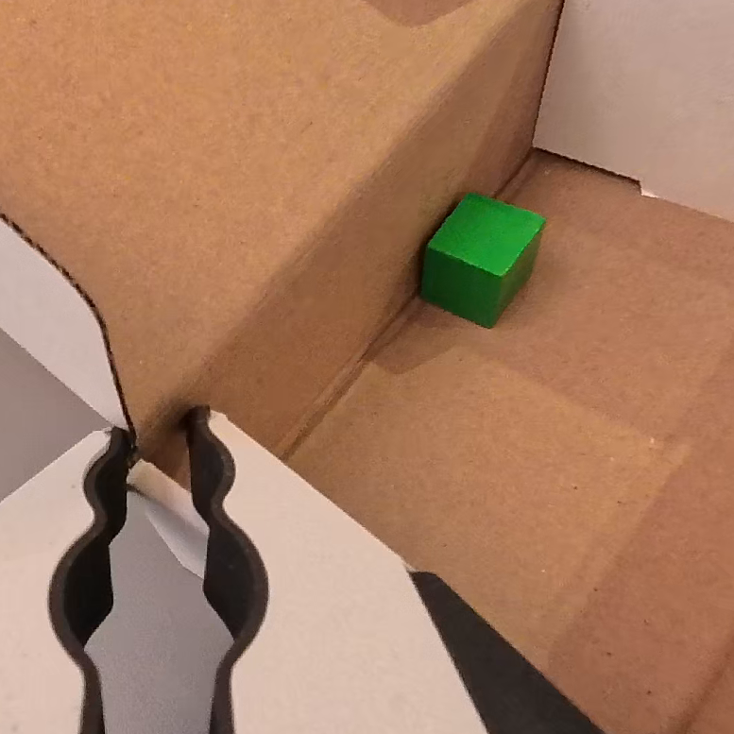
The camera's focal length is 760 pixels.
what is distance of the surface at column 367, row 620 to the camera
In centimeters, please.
8.7cm, roughly.
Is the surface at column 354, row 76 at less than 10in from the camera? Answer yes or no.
yes
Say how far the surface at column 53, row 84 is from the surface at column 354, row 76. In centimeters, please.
Roughly 6.0cm in a straight line.
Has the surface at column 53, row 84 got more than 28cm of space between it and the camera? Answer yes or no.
no
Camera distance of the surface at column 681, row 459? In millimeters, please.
Roughly 193mm.
